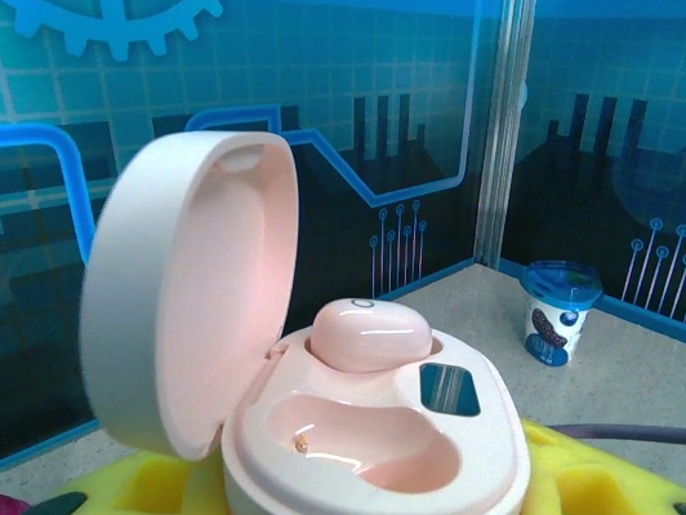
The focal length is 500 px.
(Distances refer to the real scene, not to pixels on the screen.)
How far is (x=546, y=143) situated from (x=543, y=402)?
453 mm

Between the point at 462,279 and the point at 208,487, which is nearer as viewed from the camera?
the point at 208,487

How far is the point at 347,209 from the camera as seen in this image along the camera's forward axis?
0.701 metres

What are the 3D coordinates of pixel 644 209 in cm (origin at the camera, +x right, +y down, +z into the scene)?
(44.9, -7.1, 72.1)

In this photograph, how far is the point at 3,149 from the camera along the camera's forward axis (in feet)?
1.397

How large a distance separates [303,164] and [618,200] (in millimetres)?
487

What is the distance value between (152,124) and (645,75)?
0.645 m

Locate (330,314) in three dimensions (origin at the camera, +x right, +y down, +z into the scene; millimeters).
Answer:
(-2, 9, 83)

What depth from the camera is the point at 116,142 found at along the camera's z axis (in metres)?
0.481

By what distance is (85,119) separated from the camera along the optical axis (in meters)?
0.459

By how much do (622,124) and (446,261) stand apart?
354mm

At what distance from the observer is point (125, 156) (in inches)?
19.30

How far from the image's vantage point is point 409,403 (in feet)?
0.221

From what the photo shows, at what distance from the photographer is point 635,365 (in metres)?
0.608

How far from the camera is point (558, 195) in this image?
0.818m

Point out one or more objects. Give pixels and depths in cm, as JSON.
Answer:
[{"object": "pink earbud", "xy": [368, 336], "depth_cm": 8.0}]

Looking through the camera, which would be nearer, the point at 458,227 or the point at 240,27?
the point at 240,27

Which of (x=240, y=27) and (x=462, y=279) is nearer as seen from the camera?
(x=240, y=27)
